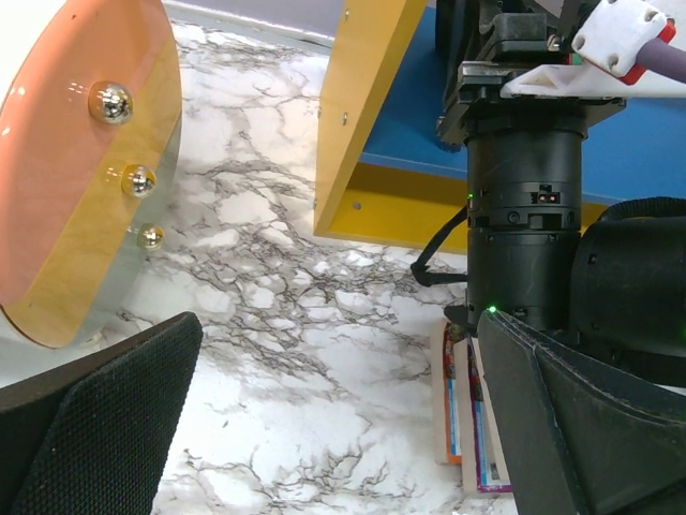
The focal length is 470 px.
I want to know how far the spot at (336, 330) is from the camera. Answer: 45.0 cm.
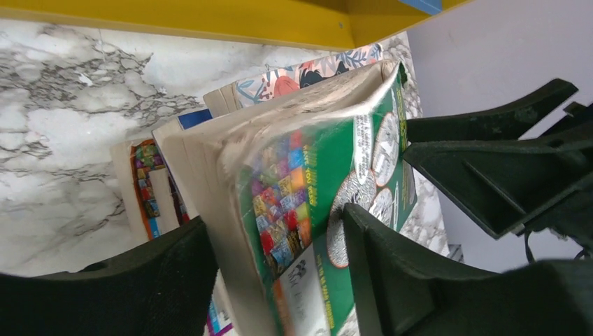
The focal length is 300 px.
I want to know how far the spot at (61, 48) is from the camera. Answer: 20.7 cm.
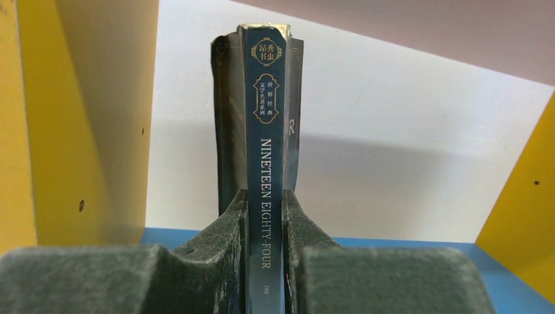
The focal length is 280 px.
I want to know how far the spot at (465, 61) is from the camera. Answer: 42.6 cm.
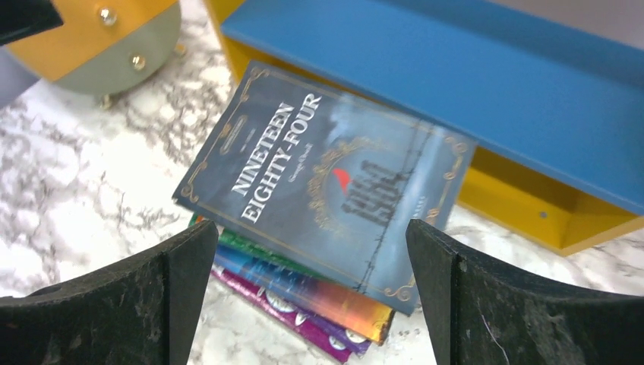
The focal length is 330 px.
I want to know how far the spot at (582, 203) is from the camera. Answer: 40.7 cm.
